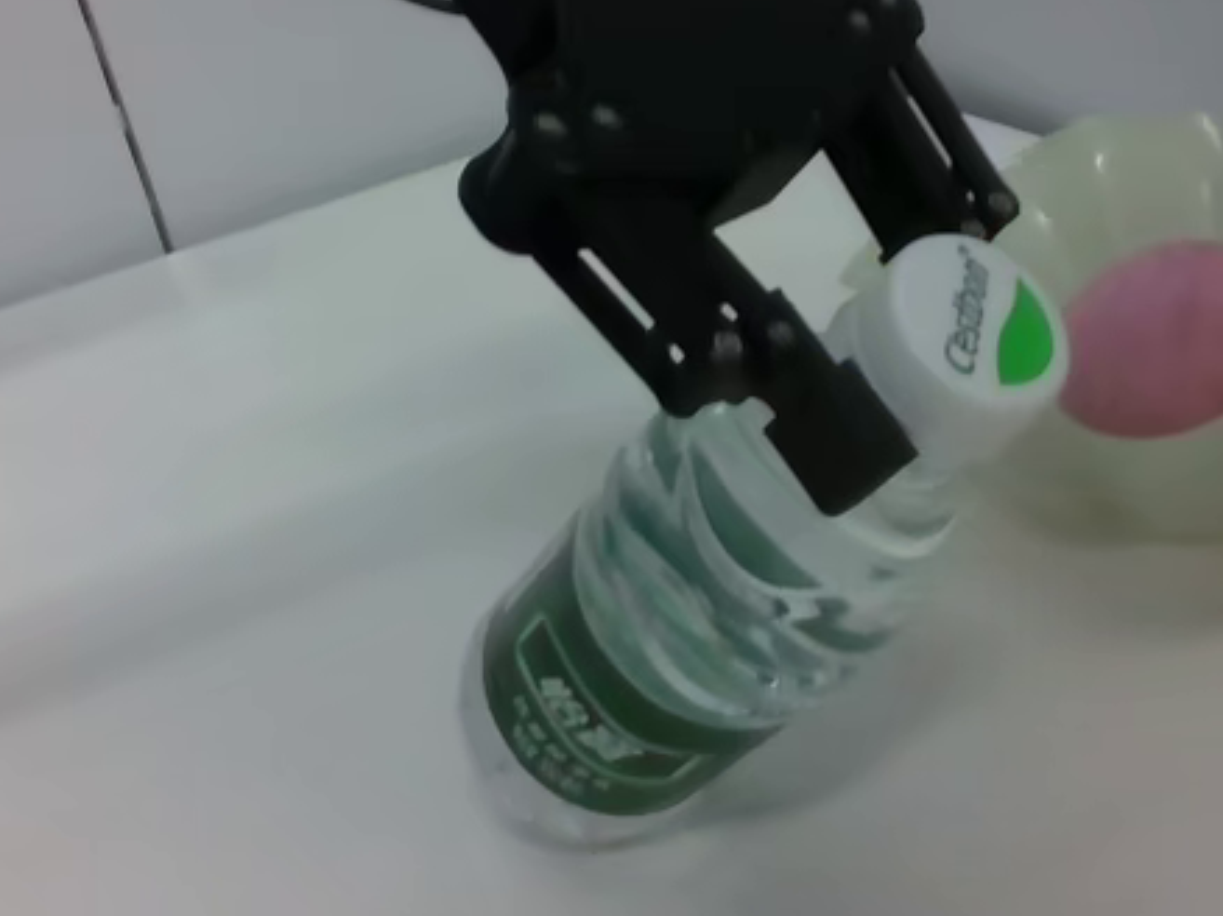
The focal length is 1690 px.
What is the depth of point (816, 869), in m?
0.36
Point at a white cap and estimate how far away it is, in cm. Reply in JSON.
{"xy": [953, 333], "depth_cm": 28.0}
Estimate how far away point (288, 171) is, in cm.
85.6
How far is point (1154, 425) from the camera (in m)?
0.43
